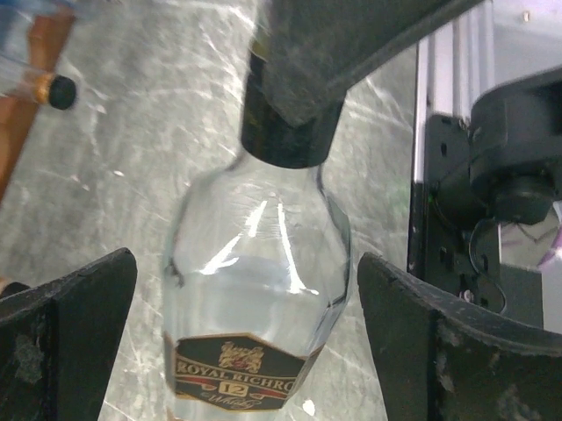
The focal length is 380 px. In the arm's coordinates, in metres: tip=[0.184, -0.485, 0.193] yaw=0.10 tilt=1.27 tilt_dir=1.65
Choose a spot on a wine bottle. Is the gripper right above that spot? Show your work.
Wine bottle: at (258, 272)
Going straight down, the gripper lands at: (245, 257)
Gap right in the picture ≈ 0.003 m
Gap up in the picture ≈ -0.013 m
Picture right, in the arm's axes = (cos(yaw), sin(yaw)) = (cos(0.10), sin(0.10)) = (0.995, 0.100)
Picture up, in the arm's axes = (-sin(yaw), cos(yaw)) = (-0.100, 0.995)
Move = gap right × picture right + gap up × picture up = 0.003 × (0.995, 0.100) + (-0.013) × (-0.100, 0.995) = (0.004, -0.013) m
Target = tip + move = (0.184, -0.485) + (0.004, -0.013) = (0.188, -0.498) m
Distance to move = √(0.004² + (-0.013)²) = 0.014 m
Lined up (within 0.02 m)? 0.014 < 0.02, so yes
